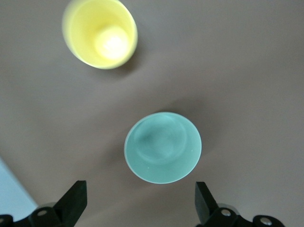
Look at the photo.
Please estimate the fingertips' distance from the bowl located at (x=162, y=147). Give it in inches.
6.3 inches.
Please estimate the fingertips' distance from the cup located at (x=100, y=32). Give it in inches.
8.0 inches.
